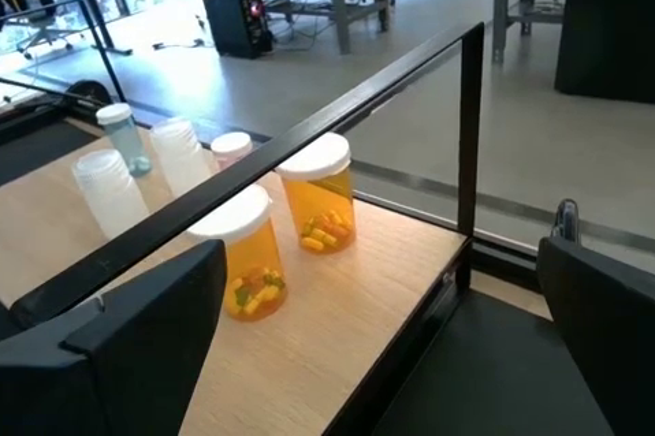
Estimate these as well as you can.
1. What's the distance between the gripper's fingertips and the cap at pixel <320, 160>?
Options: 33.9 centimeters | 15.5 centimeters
15.5 centimeters
